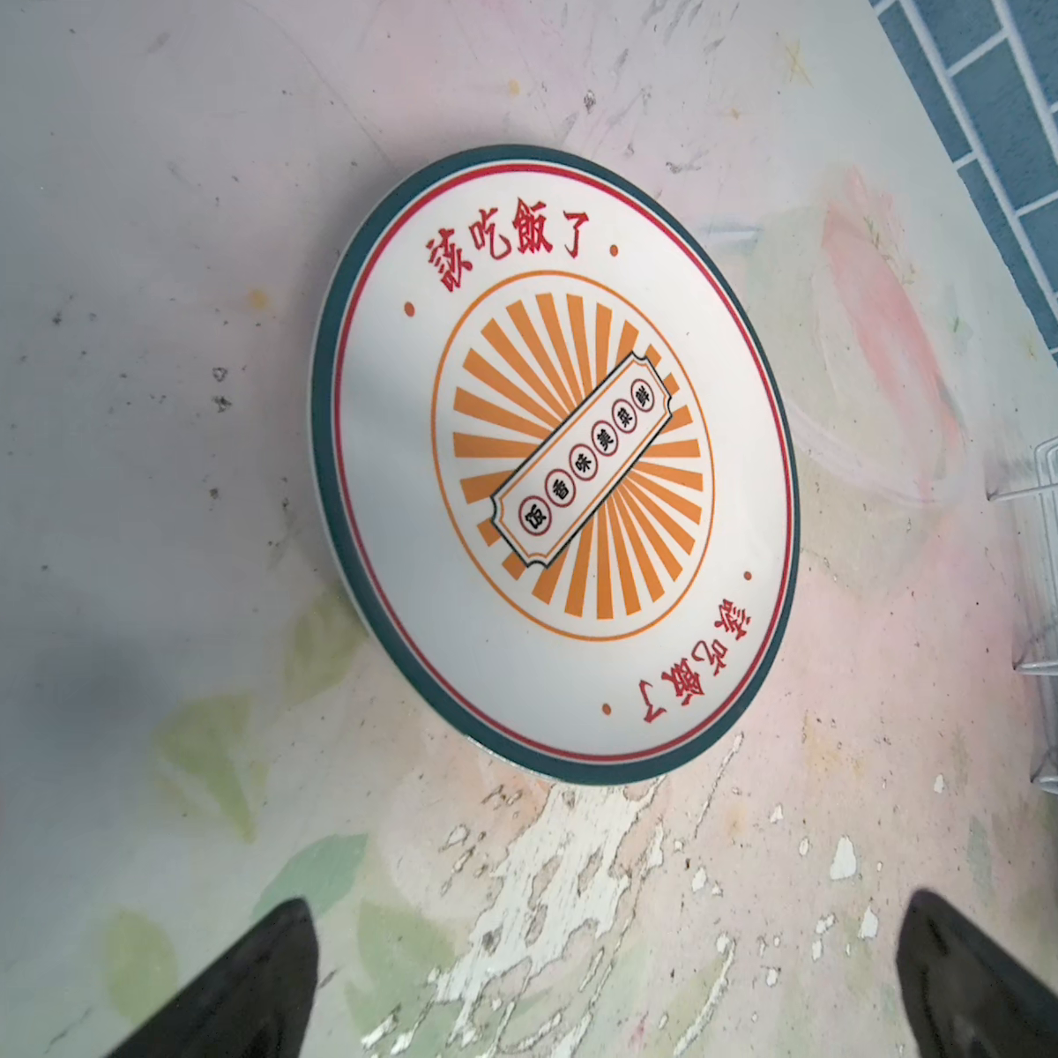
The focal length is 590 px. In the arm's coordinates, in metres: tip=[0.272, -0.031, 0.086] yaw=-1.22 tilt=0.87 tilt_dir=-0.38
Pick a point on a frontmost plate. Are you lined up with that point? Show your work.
Frontmost plate: at (553, 446)
Going straight down, the gripper lands at: (408, 823)
Offset right in the image ≈ 0.040 m
Offset up in the image ≈ 0.103 m
Image right, in the arm's axes = (cos(yaw), sin(yaw)) = (cos(-1.22), sin(-1.22)) = (0.344, -0.939)
Image up, in the arm's axes = (-sin(yaw), cos(yaw)) = (0.939, 0.344)
Move = offset right × image right + offset up × image up = 0.040 × (0.344, -0.939) + 0.103 × (0.939, 0.344) = (0.110, -0.002) m
Target = tip + move = (0.272, -0.031) + (0.110, -0.002) = (0.382, -0.033) m
Distance to move = √(0.110² + (-0.002)²) = 0.110 m
Lined up (within 0.02 m)? 0.110 ≥ 0.02, so no
